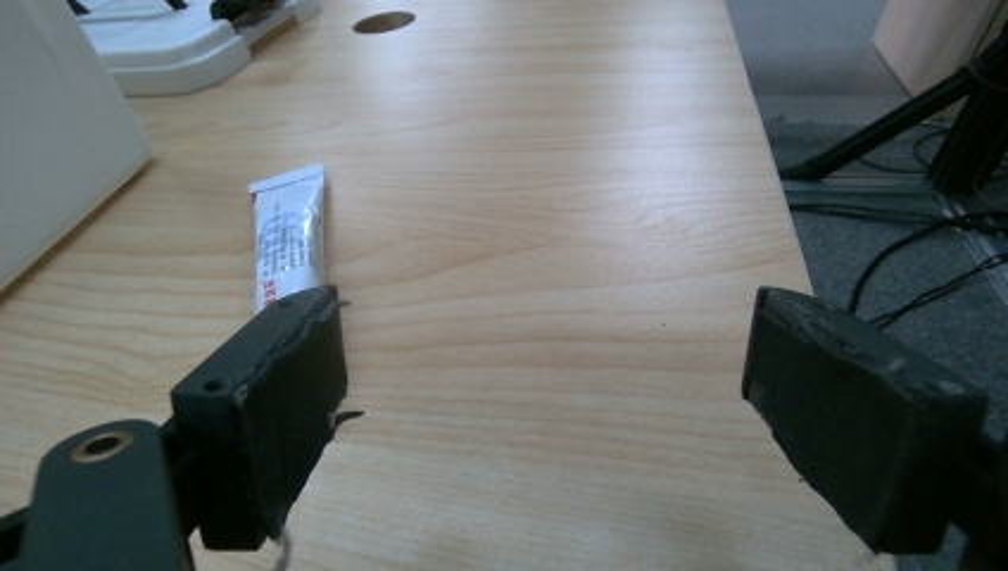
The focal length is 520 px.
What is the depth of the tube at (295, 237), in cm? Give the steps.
Real size ~ 2.4 cm
Edge pixels: (255, 239), (321, 236)
Size in the image = sqrt((321 - 255)**2 + (239 - 236)**2) = 66 px
Distance from the camera = focal length * real size / size in the image = 520 * 2.4 / 66 = 18.9 cm
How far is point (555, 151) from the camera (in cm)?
23.5
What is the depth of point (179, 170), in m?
0.264
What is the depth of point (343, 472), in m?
0.135
